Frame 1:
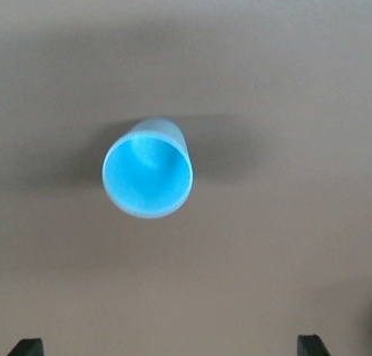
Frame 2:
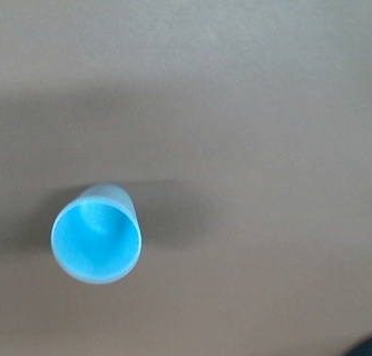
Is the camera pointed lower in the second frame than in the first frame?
No.

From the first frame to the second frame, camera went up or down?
Up.

